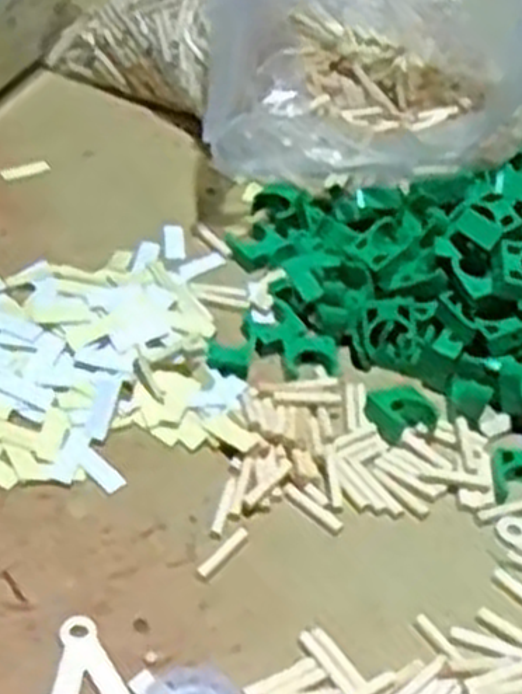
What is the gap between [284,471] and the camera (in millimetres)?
468

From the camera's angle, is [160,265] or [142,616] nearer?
[142,616]

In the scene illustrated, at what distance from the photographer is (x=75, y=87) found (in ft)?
2.194

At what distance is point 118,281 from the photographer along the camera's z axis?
0.549m

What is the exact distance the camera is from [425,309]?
1.712ft

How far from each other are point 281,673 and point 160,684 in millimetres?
44

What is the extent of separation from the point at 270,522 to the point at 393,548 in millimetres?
50

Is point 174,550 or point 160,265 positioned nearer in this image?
point 174,550

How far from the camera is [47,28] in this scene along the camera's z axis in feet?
2.272

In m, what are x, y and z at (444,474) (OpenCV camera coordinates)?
(0.076, 0.054, 0.480)

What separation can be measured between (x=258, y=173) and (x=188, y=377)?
0.141 meters

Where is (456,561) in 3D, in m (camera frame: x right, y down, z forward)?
(0.076, 0.084, 0.449)

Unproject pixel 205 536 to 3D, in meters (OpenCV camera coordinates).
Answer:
(-0.022, 0.076, 0.446)

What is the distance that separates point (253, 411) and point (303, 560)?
0.250 feet

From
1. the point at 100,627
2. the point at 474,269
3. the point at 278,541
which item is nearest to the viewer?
the point at 100,627

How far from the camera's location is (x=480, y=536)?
460 mm

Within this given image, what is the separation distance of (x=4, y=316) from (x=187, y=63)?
21.2 centimetres

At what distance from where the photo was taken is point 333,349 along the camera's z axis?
1.721 feet

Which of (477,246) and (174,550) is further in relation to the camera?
(477,246)

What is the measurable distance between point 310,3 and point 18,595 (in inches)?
16.32

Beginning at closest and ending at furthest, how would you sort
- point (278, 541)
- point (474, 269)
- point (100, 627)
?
point (100, 627) → point (278, 541) → point (474, 269)

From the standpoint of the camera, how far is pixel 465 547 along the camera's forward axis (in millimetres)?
455

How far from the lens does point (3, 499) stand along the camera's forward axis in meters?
0.447
